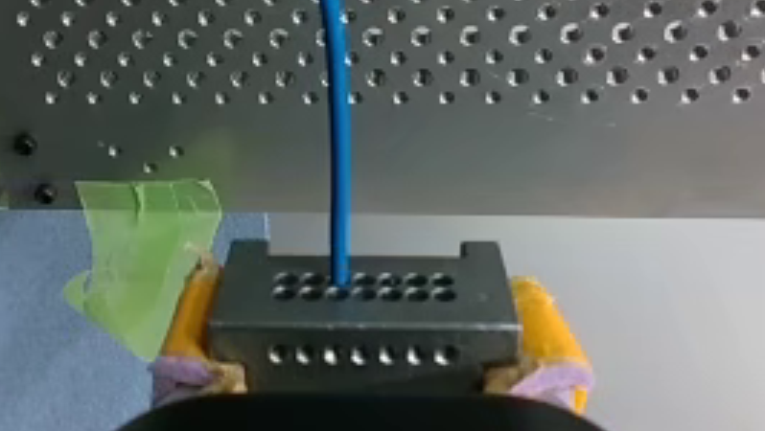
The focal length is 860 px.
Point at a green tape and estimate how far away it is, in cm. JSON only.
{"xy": [153, 219], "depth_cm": 43.9}
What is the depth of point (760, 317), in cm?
44.0
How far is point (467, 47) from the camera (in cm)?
35.9
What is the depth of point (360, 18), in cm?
35.6
